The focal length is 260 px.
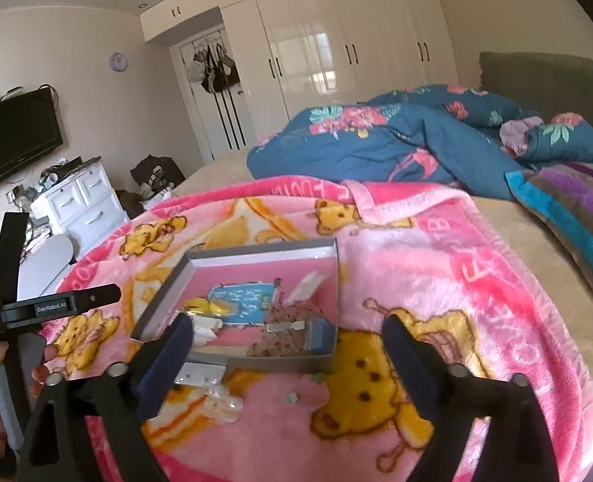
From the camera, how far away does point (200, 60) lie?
2578mm

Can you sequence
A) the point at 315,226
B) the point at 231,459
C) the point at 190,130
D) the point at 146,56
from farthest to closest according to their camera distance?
1. the point at 190,130
2. the point at 146,56
3. the point at 315,226
4. the point at 231,459

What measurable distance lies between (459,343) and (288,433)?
0.702ft

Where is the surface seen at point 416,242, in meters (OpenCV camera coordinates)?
(0.210, 0.001, 0.411)

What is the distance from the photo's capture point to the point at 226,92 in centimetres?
287.2

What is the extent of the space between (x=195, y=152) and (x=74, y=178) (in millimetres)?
2285

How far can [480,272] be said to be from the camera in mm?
301

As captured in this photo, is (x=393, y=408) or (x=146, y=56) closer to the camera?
(x=393, y=408)

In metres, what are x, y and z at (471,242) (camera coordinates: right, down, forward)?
(0.313, 0.000, 0.378)

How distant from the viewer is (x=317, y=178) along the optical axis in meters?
0.616

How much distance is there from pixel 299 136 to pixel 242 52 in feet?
7.475

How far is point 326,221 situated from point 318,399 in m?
0.368

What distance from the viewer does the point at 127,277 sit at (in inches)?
20.30

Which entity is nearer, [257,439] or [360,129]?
[257,439]

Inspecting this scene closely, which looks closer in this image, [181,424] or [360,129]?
[181,424]

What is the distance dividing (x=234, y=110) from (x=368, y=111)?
9.754ft

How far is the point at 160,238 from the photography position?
658mm

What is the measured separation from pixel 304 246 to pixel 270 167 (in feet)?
1.287

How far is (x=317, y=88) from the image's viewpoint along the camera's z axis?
228.9 centimetres

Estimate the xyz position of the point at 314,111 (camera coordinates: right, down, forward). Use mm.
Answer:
(60, -405, 726)

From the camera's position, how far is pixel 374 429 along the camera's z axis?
188mm

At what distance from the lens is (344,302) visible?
0.349 m

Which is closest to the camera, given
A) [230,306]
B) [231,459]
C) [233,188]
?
[231,459]
